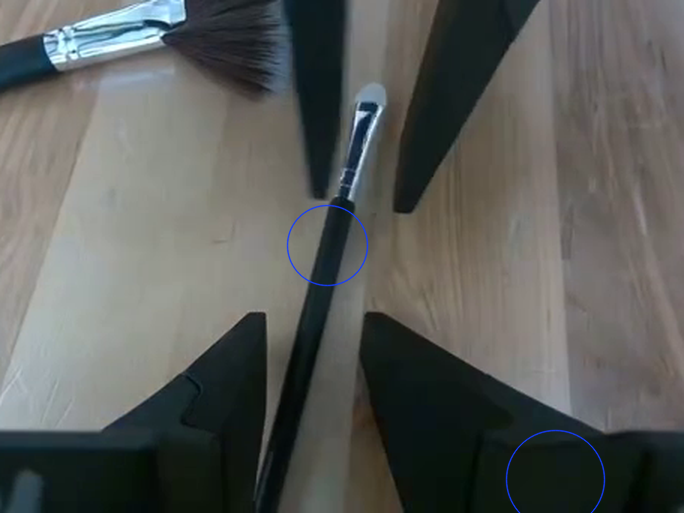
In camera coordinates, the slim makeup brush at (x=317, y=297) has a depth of 0.10 m.
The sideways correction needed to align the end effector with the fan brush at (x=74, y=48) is 0.06 m to the left.
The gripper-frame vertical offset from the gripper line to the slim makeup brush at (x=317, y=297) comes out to 0.01 m up.
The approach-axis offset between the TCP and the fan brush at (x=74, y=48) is 0.04 m.
